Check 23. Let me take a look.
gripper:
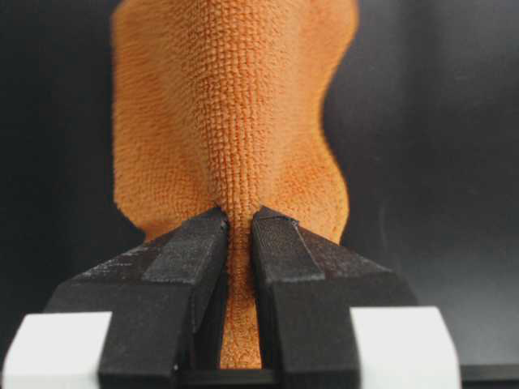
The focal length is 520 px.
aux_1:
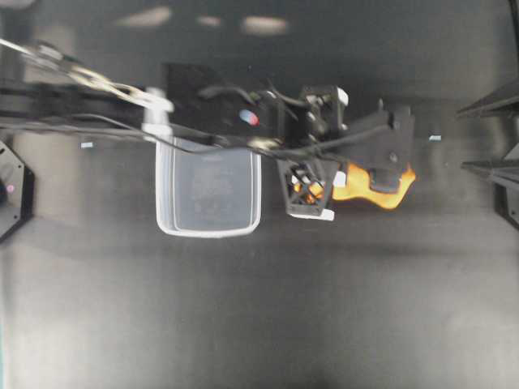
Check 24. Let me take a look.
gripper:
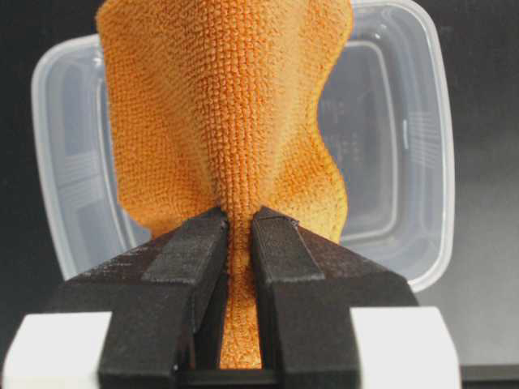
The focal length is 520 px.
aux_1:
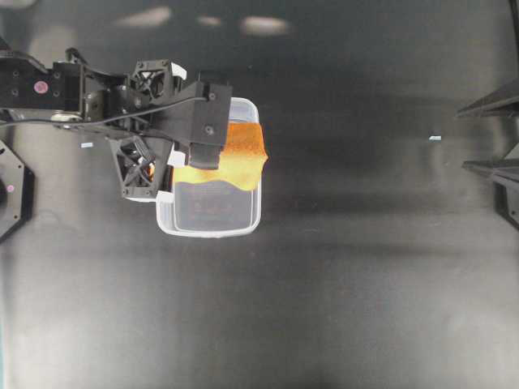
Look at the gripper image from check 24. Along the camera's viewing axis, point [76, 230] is 12 inches out.
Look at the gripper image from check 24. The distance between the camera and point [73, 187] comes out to 12 inches.
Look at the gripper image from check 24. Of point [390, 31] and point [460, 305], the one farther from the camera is point [460, 305].
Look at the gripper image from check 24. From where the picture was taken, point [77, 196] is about 12 inches away.
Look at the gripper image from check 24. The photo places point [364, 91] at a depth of 12 inches.
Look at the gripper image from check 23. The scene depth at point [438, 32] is 11 inches.
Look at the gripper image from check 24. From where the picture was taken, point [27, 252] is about 13 inches away.
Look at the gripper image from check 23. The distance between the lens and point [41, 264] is 11 inches.
